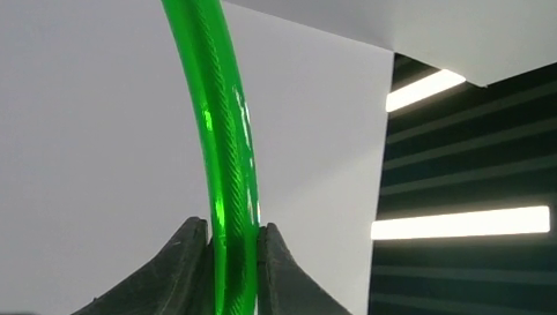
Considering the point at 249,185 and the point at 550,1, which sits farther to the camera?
the point at 550,1

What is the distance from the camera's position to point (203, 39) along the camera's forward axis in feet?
0.367

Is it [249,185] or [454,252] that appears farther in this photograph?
[454,252]

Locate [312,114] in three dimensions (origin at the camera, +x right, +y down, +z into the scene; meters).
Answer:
(0.065, -0.083, 0.984)

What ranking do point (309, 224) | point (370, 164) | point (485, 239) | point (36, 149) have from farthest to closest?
1. point (485, 239)
2. point (370, 164)
3. point (309, 224)
4. point (36, 149)

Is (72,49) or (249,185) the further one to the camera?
(72,49)

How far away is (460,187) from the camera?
2545 millimetres

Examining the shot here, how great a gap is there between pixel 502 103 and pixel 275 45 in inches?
68.41

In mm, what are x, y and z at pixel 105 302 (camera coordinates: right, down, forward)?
(-30, 25, 83)

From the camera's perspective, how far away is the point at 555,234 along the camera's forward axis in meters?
2.026

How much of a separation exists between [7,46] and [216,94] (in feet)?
2.576

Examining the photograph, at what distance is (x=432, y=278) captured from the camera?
104.69 inches

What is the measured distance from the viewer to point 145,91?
0.852 meters

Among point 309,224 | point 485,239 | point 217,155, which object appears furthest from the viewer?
point 485,239

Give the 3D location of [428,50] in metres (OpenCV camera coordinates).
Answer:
(0.301, -0.217, 1.033)

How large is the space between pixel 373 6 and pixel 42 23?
56.1 centimetres

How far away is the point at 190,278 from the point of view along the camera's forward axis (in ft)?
0.315

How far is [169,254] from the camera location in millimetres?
111

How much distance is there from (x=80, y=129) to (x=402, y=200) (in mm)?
2400

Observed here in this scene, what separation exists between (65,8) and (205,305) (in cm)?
83.3

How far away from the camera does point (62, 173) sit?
764 mm

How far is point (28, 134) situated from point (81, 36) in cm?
18.9

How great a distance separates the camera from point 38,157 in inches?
29.63
